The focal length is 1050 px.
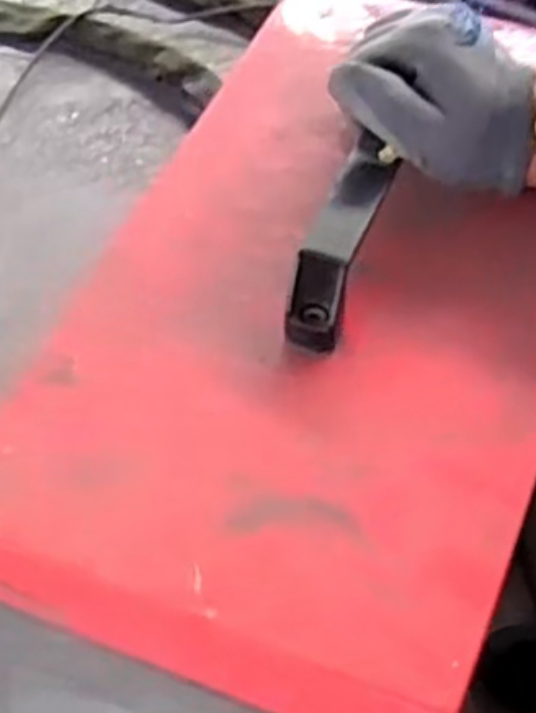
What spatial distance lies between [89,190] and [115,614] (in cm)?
70.5

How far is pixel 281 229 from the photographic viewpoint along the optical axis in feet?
1.906

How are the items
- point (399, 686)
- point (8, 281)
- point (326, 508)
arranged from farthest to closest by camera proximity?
1. point (8, 281)
2. point (326, 508)
3. point (399, 686)

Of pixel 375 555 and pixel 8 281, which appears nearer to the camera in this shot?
pixel 375 555

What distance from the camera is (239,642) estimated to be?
0.437 meters

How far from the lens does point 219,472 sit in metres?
0.481

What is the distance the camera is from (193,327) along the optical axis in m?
0.536

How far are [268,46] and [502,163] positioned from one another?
0.658 feet

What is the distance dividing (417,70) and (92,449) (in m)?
0.248

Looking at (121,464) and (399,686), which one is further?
(121,464)

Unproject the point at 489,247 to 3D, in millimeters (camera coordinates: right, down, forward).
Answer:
(119, -58, 566)

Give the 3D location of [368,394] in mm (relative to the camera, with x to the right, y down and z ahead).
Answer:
(49, 19, 513)

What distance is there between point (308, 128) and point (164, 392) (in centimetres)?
20.6

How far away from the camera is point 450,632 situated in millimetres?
432

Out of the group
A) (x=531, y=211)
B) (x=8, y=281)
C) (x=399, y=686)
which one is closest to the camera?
(x=399, y=686)

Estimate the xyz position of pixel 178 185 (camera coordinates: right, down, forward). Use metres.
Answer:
(-0.050, -0.095, 0.595)

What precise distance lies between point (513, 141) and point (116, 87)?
72.4cm

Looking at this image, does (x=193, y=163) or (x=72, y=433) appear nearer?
(x=72, y=433)

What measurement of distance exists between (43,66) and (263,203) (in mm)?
667

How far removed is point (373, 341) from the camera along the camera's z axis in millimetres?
532

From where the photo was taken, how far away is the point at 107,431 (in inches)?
19.53

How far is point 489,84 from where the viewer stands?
53.6cm

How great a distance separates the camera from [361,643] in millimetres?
430
